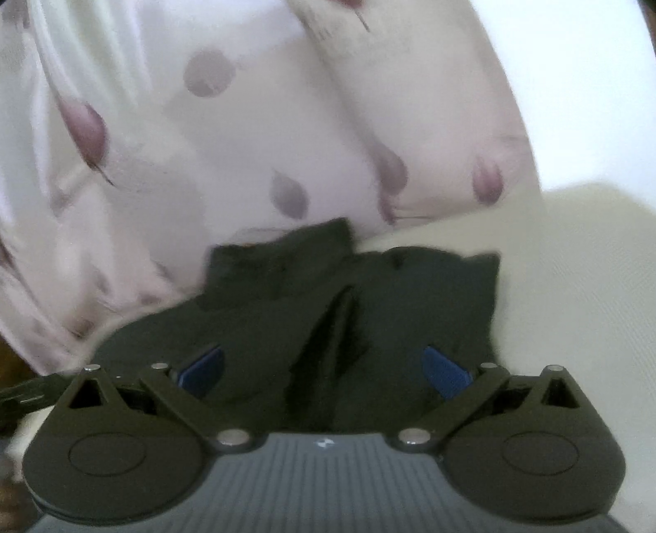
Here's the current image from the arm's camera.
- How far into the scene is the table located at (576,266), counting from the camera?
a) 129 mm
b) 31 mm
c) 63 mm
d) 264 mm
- d
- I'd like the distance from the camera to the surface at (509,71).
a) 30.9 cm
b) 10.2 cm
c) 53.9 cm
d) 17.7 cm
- a
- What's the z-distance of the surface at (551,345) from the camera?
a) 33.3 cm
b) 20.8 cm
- b
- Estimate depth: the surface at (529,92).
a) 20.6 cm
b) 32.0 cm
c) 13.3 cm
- b
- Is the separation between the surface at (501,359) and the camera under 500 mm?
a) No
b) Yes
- b
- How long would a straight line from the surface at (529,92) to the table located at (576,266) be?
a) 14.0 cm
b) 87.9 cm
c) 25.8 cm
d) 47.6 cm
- c
